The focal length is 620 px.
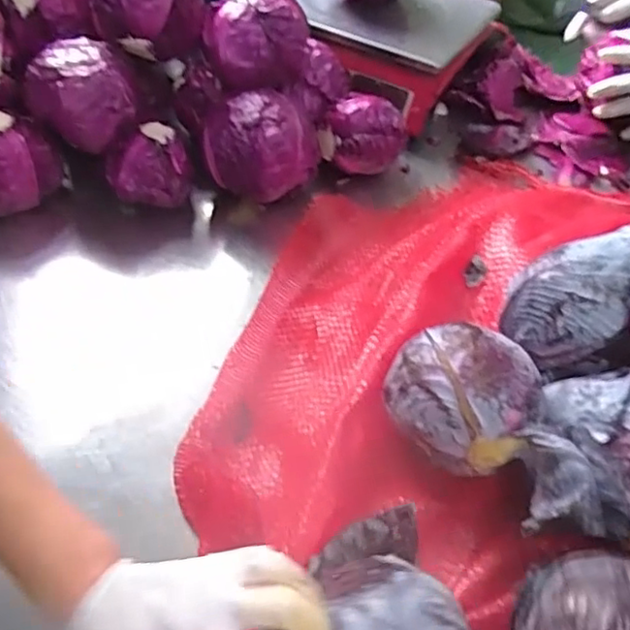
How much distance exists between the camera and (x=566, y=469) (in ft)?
1.390

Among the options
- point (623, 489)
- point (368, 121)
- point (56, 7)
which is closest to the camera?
point (623, 489)

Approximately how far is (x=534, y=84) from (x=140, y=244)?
55.3cm

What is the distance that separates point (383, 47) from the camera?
0.727m

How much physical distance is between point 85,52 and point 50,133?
0.086m

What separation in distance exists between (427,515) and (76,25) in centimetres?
55.2

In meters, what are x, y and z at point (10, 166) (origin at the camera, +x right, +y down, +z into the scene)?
(-0.290, -0.142, 0.594)

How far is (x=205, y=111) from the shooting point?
2.265ft

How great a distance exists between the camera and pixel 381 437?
0.514 m

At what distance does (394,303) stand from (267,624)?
1.151 ft

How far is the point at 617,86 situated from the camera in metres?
0.721

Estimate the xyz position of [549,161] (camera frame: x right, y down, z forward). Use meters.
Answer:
(0.291, -0.191, 0.776)

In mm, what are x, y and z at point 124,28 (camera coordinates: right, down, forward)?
(-180, -271, 590)

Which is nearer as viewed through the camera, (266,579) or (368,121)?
(266,579)

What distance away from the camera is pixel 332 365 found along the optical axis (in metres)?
0.553

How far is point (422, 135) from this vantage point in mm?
768

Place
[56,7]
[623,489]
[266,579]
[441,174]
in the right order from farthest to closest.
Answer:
[441,174]
[56,7]
[623,489]
[266,579]

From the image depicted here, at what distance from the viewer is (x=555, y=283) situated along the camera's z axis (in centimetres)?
51.4

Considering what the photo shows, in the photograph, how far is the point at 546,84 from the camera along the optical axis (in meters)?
0.830

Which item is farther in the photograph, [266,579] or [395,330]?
[395,330]

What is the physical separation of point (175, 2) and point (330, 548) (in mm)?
489

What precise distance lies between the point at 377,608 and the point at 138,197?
0.467 metres

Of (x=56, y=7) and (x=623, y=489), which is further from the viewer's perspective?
(x=56, y=7)
